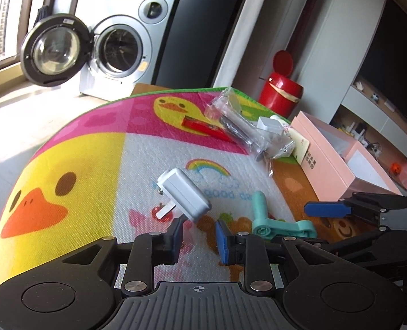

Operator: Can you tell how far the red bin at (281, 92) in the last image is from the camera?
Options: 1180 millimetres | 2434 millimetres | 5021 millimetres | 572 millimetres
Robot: 1180 millimetres
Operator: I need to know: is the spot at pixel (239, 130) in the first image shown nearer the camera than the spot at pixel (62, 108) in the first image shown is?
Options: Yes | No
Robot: Yes
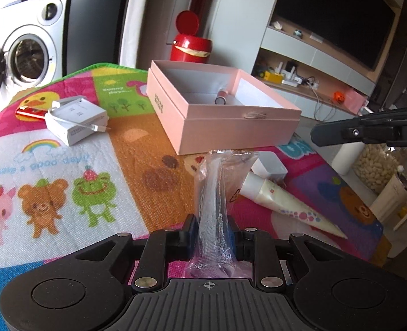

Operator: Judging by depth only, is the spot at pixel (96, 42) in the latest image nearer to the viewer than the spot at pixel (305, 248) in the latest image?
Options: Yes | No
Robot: No
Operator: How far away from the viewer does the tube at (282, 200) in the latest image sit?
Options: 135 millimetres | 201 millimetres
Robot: 201 millimetres
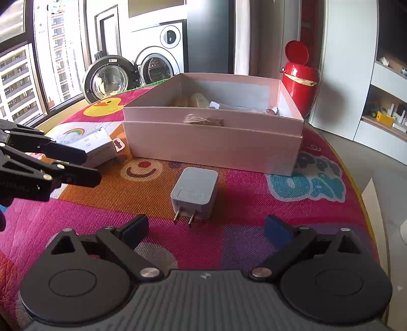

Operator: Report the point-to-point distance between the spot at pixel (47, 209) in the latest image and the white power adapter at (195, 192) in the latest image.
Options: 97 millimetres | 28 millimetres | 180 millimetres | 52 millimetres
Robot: 180 millimetres
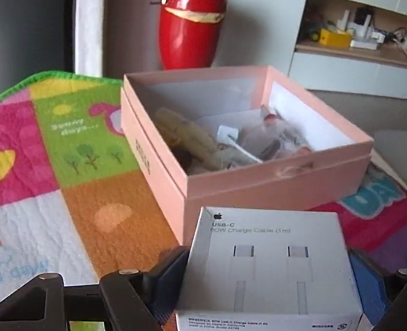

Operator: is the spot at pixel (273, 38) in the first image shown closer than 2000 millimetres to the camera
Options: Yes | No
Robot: Yes
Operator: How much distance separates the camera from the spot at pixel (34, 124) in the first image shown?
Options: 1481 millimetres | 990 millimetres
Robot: 990 millimetres
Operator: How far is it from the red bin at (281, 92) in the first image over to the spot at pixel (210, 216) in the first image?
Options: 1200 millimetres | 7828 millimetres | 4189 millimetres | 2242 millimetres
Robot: 1200 millimetres
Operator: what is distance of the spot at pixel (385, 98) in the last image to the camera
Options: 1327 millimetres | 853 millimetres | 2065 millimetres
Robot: 2065 millimetres
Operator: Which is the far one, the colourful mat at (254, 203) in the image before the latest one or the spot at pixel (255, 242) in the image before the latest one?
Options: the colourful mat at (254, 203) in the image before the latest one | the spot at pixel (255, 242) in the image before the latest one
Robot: the colourful mat at (254, 203) in the image before the latest one
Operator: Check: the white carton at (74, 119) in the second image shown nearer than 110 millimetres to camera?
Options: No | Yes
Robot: No
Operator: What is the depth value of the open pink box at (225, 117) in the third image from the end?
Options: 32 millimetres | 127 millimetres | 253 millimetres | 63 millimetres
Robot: 253 millimetres
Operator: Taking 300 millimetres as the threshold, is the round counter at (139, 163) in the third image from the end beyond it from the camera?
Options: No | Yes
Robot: No
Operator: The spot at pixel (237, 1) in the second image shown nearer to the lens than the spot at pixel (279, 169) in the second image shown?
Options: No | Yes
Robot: No
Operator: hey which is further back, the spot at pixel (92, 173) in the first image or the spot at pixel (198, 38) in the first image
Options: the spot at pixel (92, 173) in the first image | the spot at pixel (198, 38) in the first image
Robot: the spot at pixel (198, 38) in the first image
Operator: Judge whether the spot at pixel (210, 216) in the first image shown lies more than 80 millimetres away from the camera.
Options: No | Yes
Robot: Yes
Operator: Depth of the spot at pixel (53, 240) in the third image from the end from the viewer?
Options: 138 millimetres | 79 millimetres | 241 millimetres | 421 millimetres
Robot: 138 millimetres
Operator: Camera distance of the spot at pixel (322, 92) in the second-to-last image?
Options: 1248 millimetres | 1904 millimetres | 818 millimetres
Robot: 1248 millimetres
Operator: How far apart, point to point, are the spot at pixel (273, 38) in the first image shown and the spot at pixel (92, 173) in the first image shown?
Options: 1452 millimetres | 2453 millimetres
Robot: 1452 millimetres
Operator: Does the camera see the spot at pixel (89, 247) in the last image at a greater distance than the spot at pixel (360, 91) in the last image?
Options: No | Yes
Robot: No
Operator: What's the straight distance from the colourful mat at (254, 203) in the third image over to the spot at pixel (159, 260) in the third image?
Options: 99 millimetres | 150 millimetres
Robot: 99 millimetres
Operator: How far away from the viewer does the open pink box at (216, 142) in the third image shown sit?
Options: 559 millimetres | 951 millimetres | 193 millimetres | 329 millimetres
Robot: 193 millimetres
